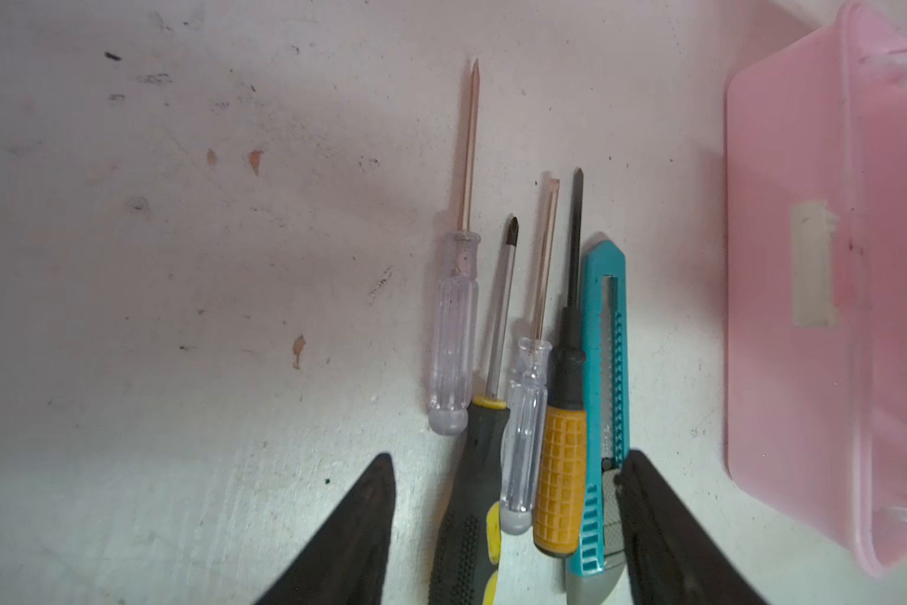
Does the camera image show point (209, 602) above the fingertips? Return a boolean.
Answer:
false
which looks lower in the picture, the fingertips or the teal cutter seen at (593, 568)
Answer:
the teal cutter seen at (593, 568)
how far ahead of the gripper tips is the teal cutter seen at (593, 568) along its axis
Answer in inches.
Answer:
1.6 inches
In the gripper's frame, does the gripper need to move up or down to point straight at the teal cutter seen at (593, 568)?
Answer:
down
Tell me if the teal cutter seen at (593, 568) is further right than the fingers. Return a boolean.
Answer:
true
